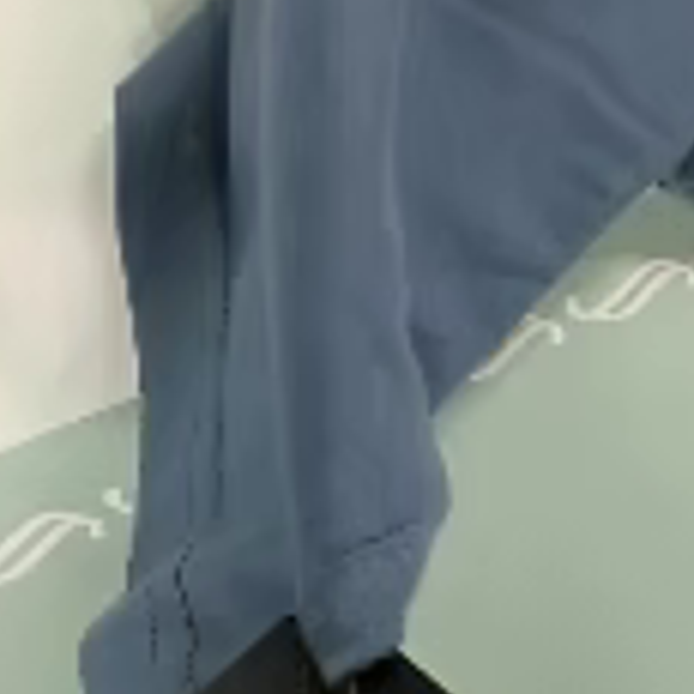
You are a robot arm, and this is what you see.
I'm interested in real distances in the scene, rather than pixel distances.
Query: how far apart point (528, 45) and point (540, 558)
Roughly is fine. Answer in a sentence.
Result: It's about 11cm.
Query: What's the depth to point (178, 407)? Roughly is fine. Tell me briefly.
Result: Roughly 27cm from the viewpoint.
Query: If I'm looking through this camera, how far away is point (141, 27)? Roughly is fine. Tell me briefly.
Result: Roughly 28cm from the viewpoint.
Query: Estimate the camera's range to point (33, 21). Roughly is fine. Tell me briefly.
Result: 27cm, roughly.
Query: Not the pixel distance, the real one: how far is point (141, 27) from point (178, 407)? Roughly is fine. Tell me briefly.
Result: Roughly 7cm in a straight line.
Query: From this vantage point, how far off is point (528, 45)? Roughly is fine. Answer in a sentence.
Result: It's roughly 29cm from the lens.
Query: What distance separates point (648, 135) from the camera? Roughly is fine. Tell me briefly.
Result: 30cm or so.
